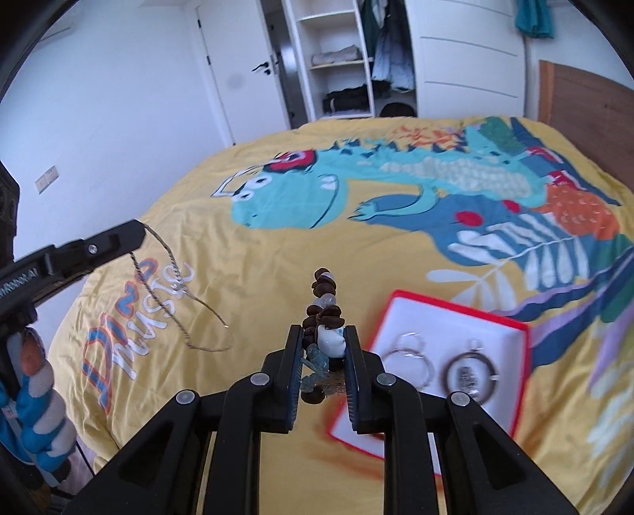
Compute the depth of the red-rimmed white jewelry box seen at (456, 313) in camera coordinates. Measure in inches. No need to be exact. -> 11 in
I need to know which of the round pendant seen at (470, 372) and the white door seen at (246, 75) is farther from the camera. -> the white door
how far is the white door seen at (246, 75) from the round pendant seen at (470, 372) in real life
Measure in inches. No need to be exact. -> 87 in
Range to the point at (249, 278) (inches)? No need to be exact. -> 17 in
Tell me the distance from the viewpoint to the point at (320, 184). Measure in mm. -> 624 mm
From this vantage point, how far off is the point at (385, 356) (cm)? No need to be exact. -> 29 cm
